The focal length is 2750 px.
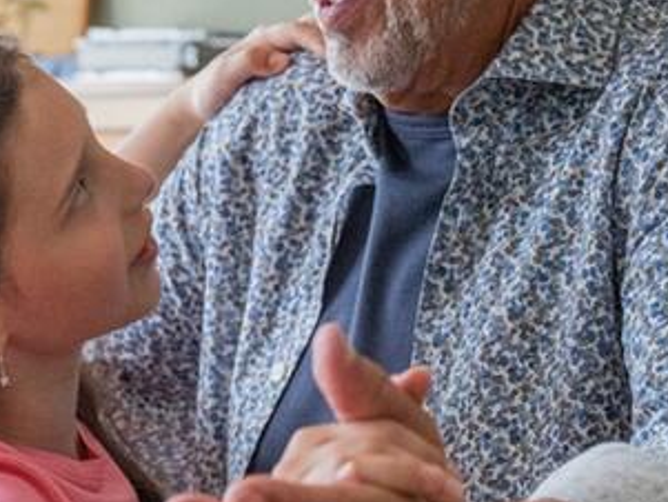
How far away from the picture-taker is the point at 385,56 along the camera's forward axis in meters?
1.80

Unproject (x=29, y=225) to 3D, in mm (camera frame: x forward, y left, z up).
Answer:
(1871, 207, 17)

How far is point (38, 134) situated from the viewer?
1889mm

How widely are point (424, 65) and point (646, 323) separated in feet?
1.03

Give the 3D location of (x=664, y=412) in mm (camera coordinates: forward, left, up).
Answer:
(1498, -180, -87)

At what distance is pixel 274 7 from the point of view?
409cm

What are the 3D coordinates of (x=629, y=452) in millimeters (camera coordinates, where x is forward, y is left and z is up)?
(1400, -150, -102)

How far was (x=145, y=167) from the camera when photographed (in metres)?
2.06

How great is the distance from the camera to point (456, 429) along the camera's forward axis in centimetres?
170

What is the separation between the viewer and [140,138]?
2.09 metres

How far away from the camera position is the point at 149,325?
204 centimetres

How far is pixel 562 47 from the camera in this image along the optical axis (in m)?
1.74

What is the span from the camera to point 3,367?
6.20 feet

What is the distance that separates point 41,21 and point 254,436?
243 centimetres

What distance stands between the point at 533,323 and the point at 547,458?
84mm

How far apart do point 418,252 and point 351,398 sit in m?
0.55

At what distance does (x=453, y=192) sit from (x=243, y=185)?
0.27 meters

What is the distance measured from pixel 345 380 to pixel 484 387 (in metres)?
0.44
